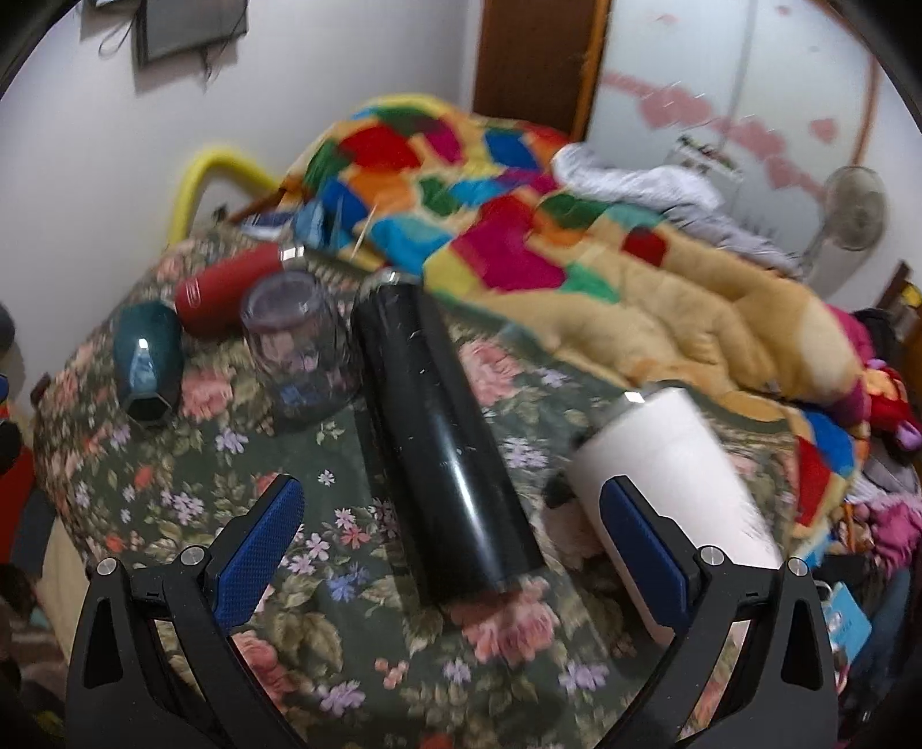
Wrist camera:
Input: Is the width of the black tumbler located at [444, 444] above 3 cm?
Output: Yes.
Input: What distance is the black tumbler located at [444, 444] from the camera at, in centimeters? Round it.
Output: I'd say 16 cm.
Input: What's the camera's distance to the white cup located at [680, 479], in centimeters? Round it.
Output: About 13 cm.
